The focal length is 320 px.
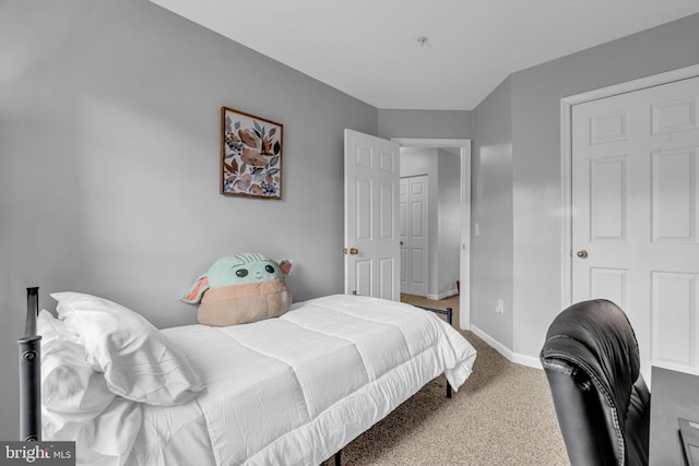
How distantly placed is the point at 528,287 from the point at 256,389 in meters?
2.47

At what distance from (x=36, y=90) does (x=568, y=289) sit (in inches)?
143

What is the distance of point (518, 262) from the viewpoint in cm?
283

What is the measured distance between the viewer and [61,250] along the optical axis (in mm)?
1614

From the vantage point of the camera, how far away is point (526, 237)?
9.12ft

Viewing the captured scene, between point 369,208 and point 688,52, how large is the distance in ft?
8.10

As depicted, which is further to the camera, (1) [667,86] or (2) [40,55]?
(1) [667,86]

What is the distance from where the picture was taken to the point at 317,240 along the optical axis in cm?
294

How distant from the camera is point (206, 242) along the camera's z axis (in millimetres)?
2174

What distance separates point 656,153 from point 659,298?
3.32 feet

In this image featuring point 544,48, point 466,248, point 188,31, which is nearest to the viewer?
point 188,31

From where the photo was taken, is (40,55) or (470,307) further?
(470,307)

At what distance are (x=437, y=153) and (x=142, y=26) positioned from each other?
426 cm

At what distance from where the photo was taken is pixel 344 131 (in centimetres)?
303

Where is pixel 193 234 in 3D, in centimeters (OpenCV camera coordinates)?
(-102, 1, 211)

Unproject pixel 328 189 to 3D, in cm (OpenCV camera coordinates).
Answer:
(-20, -41, 303)

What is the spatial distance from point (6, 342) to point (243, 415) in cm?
125

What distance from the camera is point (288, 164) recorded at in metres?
2.70

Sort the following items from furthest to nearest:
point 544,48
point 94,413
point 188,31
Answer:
1. point 544,48
2. point 188,31
3. point 94,413

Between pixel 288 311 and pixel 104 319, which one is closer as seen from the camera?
pixel 104 319

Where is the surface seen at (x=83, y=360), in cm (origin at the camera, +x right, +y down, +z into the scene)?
(-75, 36, 91)

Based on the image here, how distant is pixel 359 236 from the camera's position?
306 cm

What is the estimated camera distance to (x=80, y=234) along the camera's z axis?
168 centimetres
